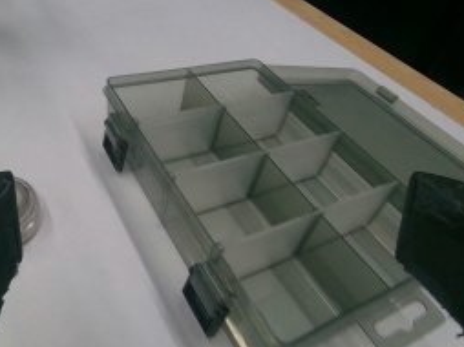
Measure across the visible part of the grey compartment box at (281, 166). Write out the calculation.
Real size ≈ 21.1 cm
Endpoints: (189, 67), (431, 326)
Size in the image = √((431 - 189)² + (326 - 67)²) = 354 px
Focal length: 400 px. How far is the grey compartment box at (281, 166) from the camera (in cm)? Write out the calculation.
Depth = focal length · real size / size in the image = 400 · 21.1 / 354 = 23.8 cm
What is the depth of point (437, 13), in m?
1.278
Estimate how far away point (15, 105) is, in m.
0.301
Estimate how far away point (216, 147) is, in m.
0.282
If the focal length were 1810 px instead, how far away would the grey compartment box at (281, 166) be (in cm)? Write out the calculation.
Depth = focal length · real size / size in the image = 1810 · 21.1 / 354 = 107.9 cm
